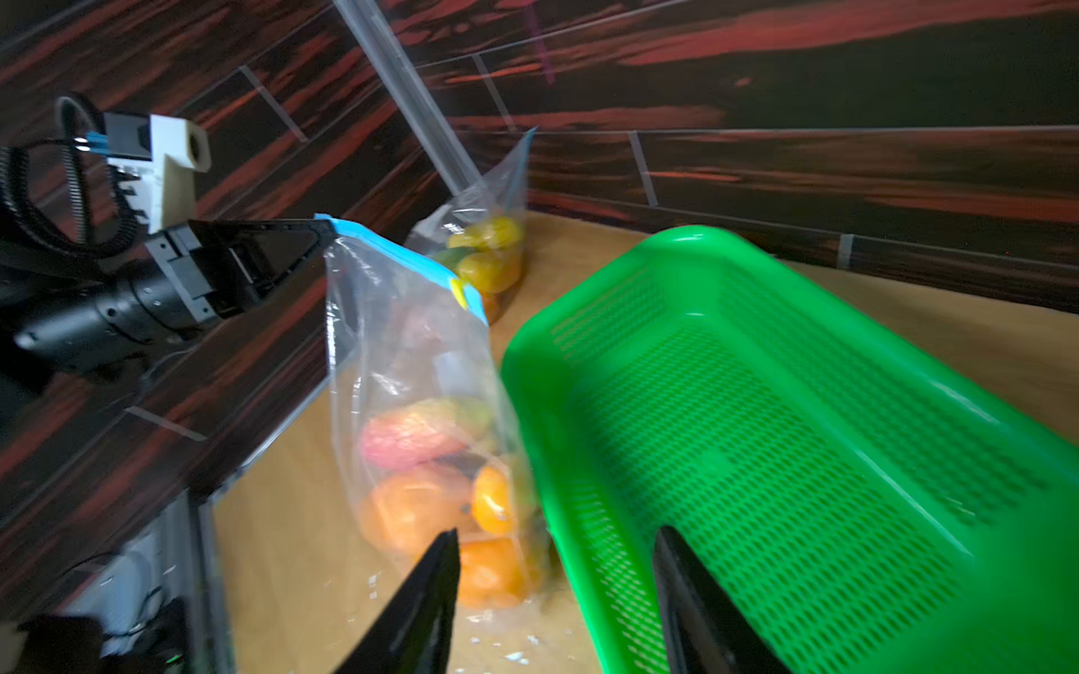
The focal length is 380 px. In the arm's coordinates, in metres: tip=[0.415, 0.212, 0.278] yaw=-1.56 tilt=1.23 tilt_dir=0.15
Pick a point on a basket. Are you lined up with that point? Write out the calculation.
Basket: at (725, 408)
Spot straight below the gripper: (681, 651)
Error right in the picture ≈ 0.080 m
Error up in the picture ≈ 0.167 m
Picture right, in the arm's axes = (cos(yaw), sin(yaw)) = (cos(-1.56), sin(-1.56)) = (0.011, -1.000)
Picture up, in the arm's axes = (-sin(yaw), cos(yaw)) = (1.000, 0.011)
Move = error right · picture right + error up · picture up = 0.080 · (0.011, -1.000) + 0.167 · (1.000, 0.011) = (0.168, -0.078) m
Goal = tip + move = (0.415, 0.212) + (0.168, -0.078) = (0.583, 0.134) m
Length of the move = √(0.168² + (-0.078)²) = 0.185 m
Lined up (within 0.02 m)? 0.185 ≥ 0.02, so no
